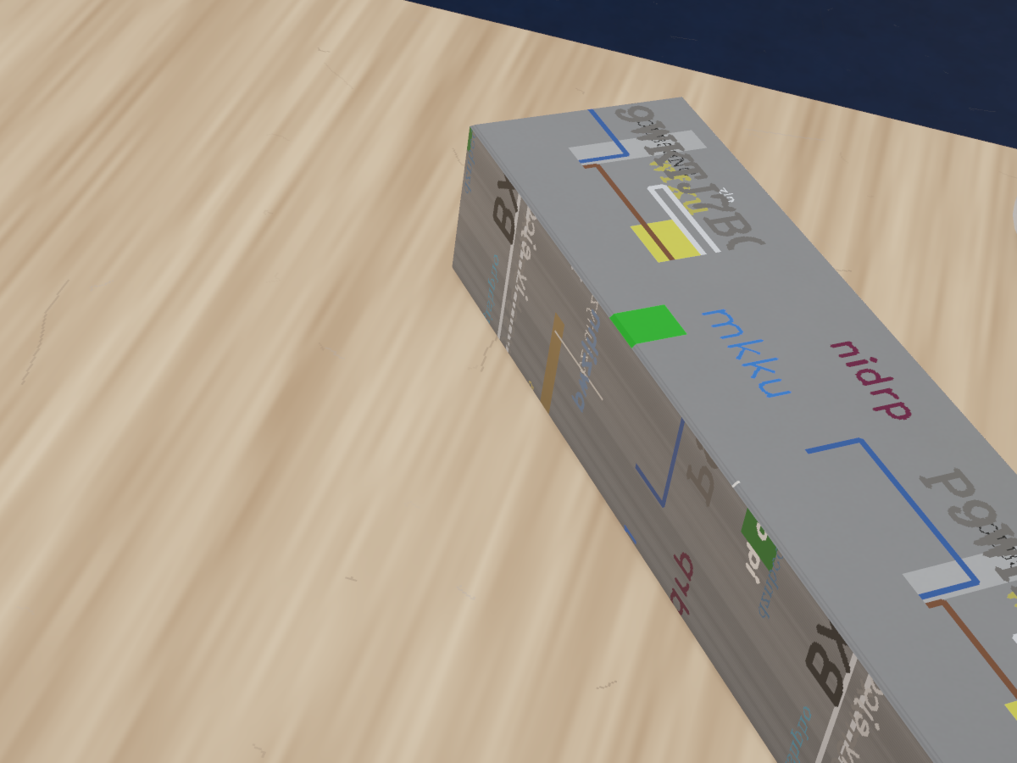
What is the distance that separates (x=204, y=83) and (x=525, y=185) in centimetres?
11.6

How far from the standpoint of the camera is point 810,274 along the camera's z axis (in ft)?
1.17

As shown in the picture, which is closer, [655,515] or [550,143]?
[655,515]

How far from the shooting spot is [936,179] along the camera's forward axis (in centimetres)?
45.7

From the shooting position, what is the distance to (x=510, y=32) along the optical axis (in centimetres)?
48.7

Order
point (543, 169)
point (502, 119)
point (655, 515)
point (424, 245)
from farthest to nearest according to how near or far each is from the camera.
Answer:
1. point (502, 119)
2. point (424, 245)
3. point (543, 169)
4. point (655, 515)

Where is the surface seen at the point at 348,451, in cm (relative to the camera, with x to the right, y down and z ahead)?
(-3.0, 1.3, 35.9)

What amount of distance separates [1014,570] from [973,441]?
0.03 m

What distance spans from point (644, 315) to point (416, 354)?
0.06 m

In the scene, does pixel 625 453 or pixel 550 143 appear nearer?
pixel 625 453

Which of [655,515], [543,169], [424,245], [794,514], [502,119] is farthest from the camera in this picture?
[502,119]

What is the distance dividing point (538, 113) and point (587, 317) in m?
0.12

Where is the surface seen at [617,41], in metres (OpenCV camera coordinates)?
(0.114, -0.354, 2.000)

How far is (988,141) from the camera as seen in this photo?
193.5 centimetres

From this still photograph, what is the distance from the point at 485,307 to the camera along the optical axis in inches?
15.46

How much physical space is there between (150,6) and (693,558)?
0.23m

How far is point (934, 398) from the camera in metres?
0.33

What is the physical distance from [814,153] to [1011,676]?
202mm

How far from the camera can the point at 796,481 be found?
1.022ft

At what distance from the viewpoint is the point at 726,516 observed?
31.3cm

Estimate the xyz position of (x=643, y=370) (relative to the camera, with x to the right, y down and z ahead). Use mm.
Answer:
(23, -2, 332)

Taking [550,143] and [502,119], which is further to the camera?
[502,119]

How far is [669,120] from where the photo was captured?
0.39 metres
